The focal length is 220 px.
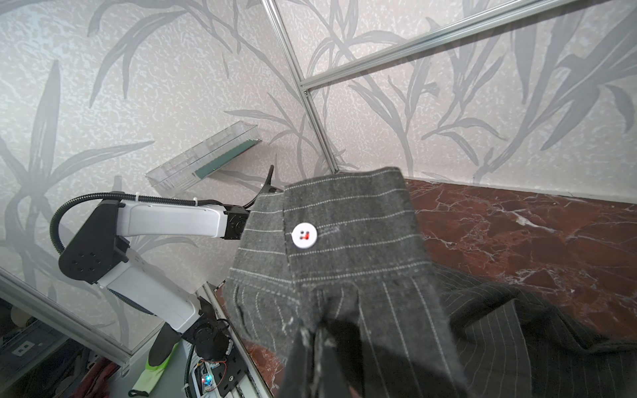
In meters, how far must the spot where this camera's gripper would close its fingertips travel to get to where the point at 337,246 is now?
0.034

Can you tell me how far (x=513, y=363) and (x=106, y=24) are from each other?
1.089 m

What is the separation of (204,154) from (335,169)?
607 millimetres

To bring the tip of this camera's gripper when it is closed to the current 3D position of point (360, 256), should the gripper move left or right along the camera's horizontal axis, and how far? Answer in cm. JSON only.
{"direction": "right", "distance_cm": 2.2}

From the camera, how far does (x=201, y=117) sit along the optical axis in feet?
2.460

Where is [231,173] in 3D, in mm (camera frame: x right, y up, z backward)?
(-297, 96, -843)

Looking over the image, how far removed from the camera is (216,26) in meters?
0.731

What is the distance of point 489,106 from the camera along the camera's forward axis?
549mm

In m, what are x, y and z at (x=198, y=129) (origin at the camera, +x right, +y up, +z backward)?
(-0.375, 0.222, -0.751)

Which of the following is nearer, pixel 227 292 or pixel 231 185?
pixel 227 292

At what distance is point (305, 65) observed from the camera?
880 millimetres

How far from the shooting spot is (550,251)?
0.440m

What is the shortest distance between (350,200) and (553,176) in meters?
0.718

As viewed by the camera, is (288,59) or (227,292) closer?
(227,292)

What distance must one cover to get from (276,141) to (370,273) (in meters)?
0.900

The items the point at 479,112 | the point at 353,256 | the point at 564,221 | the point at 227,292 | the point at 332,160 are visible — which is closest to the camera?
the point at 353,256

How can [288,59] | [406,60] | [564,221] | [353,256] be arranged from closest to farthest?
[353,256], [564,221], [406,60], [288,59]

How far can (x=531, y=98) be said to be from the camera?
1.602ft

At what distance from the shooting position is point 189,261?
2.626ft

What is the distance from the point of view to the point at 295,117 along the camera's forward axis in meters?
0.968

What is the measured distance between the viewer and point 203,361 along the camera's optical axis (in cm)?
57.4

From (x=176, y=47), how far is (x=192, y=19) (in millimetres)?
103

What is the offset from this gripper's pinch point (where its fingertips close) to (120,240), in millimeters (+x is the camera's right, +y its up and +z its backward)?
(-335, -17, -301)

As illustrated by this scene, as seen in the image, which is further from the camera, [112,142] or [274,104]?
[274,104]

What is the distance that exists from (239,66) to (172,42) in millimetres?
206

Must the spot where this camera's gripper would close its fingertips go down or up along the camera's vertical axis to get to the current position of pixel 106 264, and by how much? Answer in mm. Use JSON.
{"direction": "down", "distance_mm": 47}

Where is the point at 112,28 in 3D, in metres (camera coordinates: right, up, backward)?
(-0.520, 0.425, -0.588)
